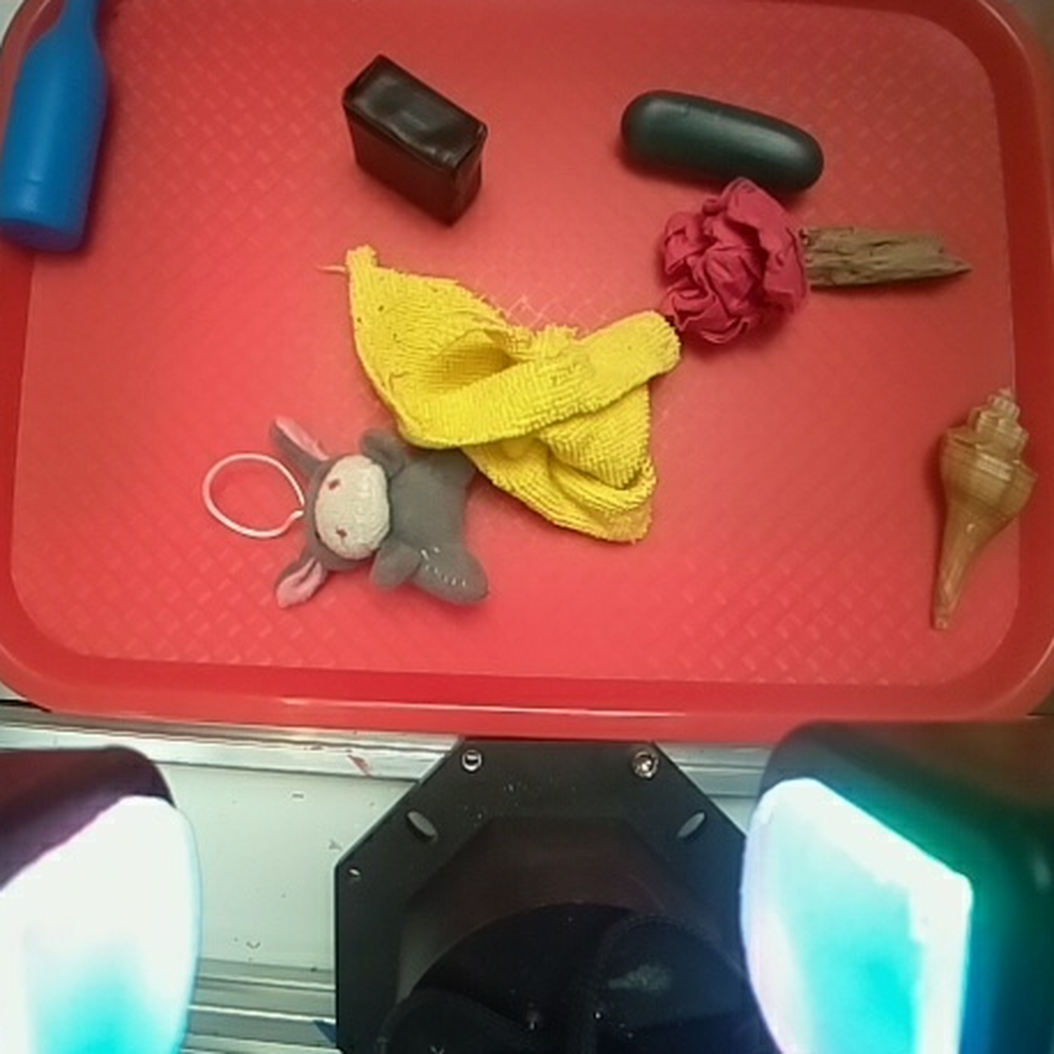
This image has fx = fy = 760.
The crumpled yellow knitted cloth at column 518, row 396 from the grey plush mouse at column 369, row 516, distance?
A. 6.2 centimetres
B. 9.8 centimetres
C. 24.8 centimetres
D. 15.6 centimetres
A
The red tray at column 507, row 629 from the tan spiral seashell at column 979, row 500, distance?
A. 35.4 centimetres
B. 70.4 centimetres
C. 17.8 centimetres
C
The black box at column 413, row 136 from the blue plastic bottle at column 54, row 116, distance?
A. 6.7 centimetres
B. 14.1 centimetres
B
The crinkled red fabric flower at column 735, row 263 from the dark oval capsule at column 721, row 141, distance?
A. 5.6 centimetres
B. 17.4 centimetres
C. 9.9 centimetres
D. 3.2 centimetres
A
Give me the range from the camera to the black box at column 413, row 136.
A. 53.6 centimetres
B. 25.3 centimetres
B
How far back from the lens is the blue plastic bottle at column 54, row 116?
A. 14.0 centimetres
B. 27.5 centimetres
B
